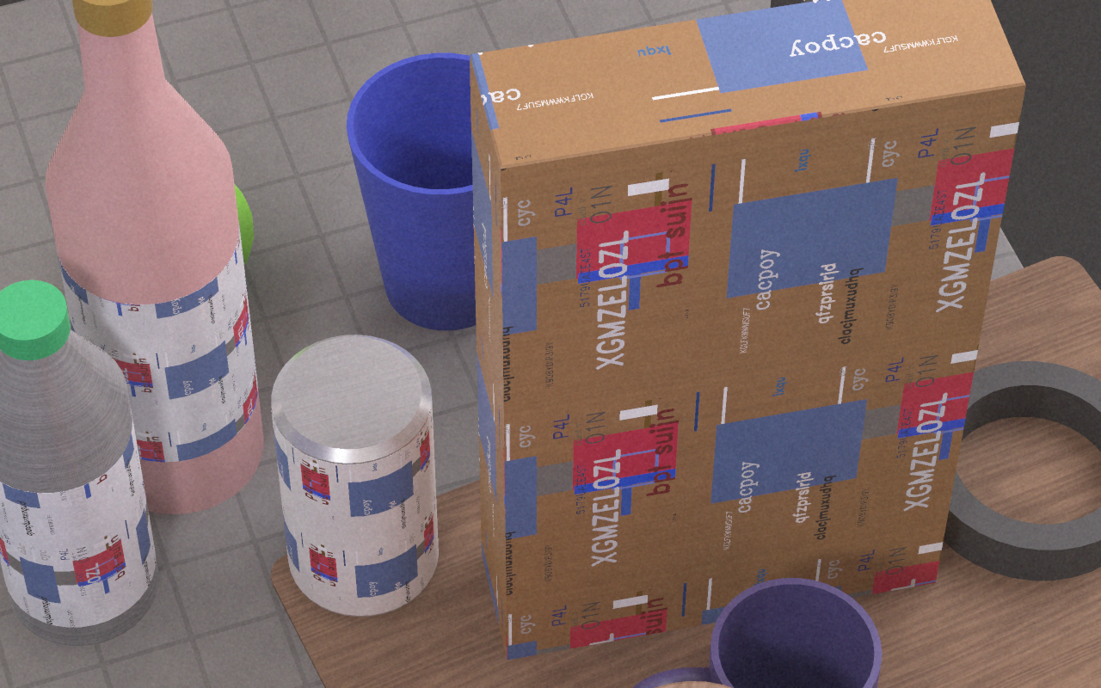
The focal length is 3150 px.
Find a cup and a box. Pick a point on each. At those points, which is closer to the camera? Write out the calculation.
Cup: at (422, 150), depth ≈ 145.8 cm
Box: at (729, 305), depth ≈ 118.8 cm
Depths: 118.8 < 145.8
Closer to the camera: box
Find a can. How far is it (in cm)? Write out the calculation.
Pixel: (357, 474)
Edge pixels: (278, 479), (435, 472)
Size in the image = √((435 − 278)² + (479 − 472)²) = 157 px
Actual size ≈ 6.5 cm
Depth = focal length × actual size / size in the image = 3150 × 6.5 / 157 = 130.4 cm
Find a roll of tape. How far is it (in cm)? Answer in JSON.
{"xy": [1003, 533], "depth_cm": 136.5}
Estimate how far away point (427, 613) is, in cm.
136.8
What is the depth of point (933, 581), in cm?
137.6
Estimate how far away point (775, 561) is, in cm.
133.6
